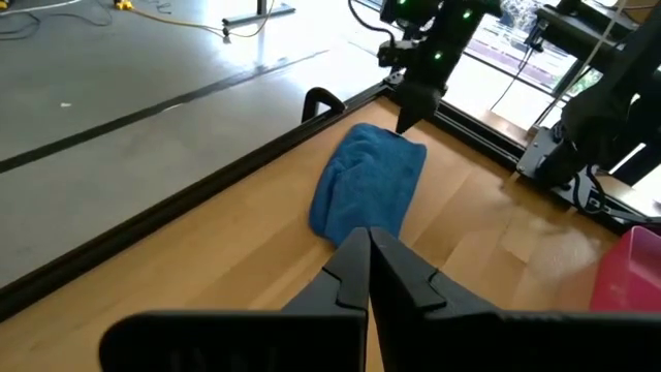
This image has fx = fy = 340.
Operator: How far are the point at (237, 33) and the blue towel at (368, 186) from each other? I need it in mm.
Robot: 2563 mm or so.
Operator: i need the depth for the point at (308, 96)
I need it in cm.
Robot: The point at (308, 96) sits about 62.2 cm away.
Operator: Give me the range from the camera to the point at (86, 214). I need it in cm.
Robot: I'd say 128.5 cm.
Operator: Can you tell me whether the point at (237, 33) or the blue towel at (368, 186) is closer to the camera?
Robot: Closer: the blue towel at (368, 186)
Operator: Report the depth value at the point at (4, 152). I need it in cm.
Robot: Looks like 139.9 cm.
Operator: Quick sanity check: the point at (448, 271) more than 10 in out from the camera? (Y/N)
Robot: Y.
